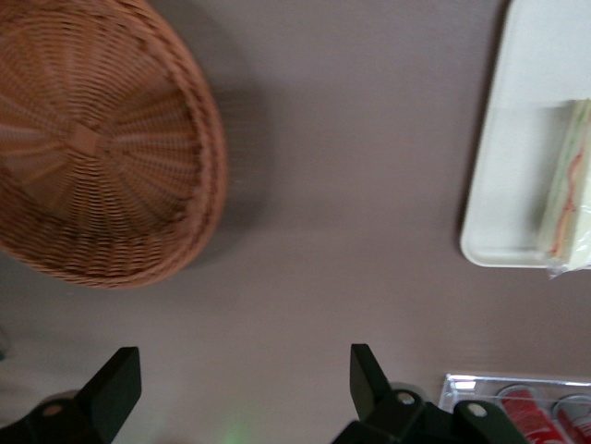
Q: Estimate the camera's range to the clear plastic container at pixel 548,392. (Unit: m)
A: 0.461
